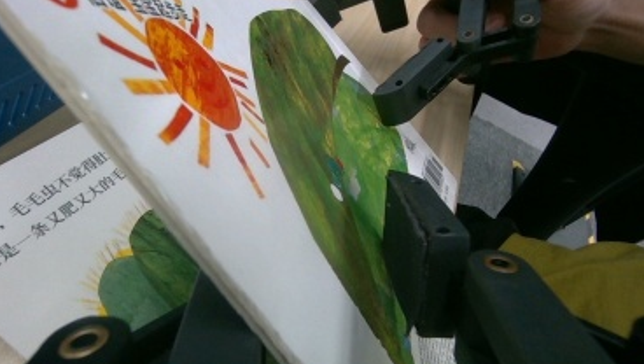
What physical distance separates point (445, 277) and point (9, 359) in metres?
0.130

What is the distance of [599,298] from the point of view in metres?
0.242

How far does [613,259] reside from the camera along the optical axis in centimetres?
27.2

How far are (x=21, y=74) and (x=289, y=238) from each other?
0.138 meters

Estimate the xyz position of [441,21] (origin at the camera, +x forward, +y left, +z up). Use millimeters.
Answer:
(215, -67, 90)

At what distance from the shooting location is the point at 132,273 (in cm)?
13.7

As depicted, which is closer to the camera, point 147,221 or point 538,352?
point 538,352

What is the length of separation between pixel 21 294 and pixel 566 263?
0.323 m

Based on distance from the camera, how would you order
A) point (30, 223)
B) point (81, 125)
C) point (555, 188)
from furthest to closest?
1. point (555, 188)
2. point (81, 125)
3. point (30, 223)

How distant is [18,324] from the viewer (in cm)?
11.6

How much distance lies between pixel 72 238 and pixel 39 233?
0.44 inches

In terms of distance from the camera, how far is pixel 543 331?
2.08 inches

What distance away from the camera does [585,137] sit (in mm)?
387

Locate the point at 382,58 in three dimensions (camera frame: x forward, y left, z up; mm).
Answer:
(299, -47, 97)

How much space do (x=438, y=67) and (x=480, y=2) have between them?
0.035 meters

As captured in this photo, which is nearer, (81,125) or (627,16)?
(81,125)

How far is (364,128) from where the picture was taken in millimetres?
159

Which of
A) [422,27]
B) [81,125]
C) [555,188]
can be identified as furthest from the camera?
[555,188]

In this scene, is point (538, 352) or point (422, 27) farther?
point (422, 27)

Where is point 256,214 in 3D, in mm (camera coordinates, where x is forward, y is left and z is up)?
(65, 11, -6)

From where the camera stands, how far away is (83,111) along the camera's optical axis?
0.047 m

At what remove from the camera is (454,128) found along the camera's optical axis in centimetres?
28.0

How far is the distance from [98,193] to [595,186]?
0.453m
